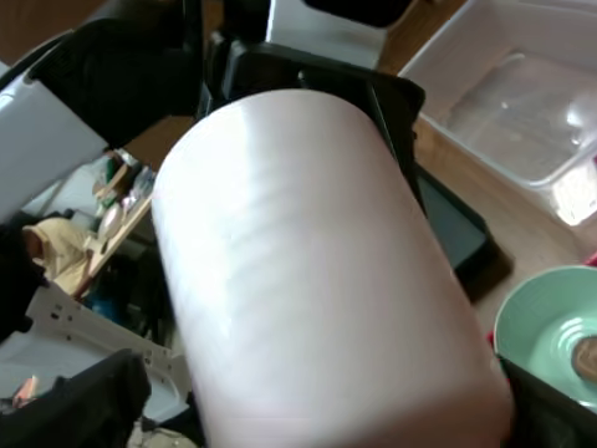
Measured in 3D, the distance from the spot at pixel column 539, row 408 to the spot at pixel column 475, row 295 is 39.9 centimeters.
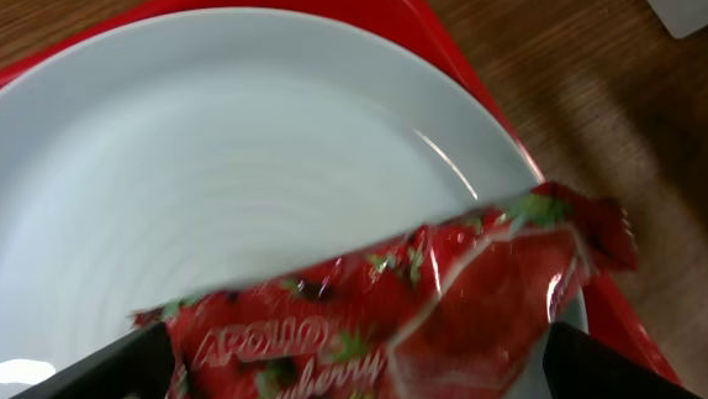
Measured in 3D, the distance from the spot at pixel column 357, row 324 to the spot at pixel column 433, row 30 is 9.9 centimeters.
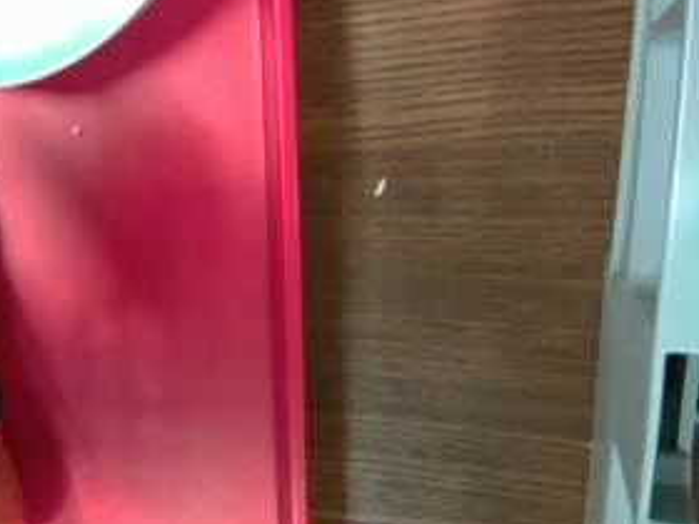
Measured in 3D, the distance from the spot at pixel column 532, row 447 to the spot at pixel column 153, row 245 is 13.6 centimeters.
